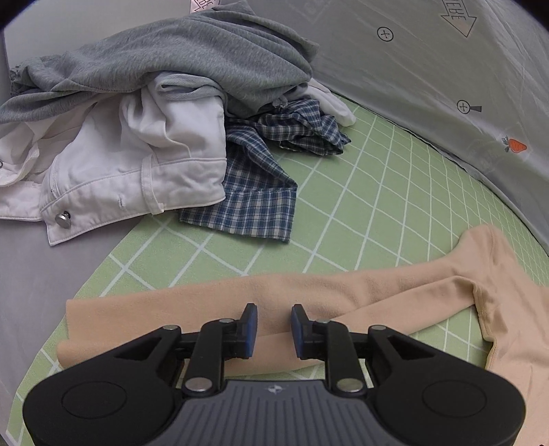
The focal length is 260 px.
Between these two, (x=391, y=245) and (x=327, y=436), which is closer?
(x=327, y=436)

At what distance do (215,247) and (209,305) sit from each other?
5.1cm

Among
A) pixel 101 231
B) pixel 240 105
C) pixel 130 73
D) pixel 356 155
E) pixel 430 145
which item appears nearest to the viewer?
pixel 130 73

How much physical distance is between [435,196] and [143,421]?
1.241 feet

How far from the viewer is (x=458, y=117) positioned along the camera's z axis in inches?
12.89

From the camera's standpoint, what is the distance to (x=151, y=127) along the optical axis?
0.150m

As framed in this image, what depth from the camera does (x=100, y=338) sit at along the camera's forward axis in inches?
5.16

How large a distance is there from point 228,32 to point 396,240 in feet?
0.849

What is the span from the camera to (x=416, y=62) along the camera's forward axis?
0.980 ft

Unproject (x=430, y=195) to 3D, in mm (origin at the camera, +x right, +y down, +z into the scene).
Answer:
(214, -74, 297)

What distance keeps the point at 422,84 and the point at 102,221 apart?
503 mm

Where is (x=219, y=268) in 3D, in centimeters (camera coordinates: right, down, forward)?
(-3.9, 1.3, 18.2)

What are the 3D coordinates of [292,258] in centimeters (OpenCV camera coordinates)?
(1.4, 0.7, 20.0)

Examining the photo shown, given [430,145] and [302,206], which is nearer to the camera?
[302,206]

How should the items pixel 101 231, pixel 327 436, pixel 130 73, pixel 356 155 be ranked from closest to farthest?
pixel 327 436 < pixel 130 73 < pixel 101 231 < pixel 356 155

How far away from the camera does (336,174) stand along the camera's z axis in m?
0.264

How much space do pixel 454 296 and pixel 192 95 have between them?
0.291 m

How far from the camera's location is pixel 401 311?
0.598ft

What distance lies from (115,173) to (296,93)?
0.649 ft

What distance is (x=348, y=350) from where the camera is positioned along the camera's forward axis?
7.9cm

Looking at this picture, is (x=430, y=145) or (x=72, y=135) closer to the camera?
(x=72, y=135)

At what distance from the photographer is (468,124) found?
32.5 cm

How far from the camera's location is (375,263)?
0.702ft
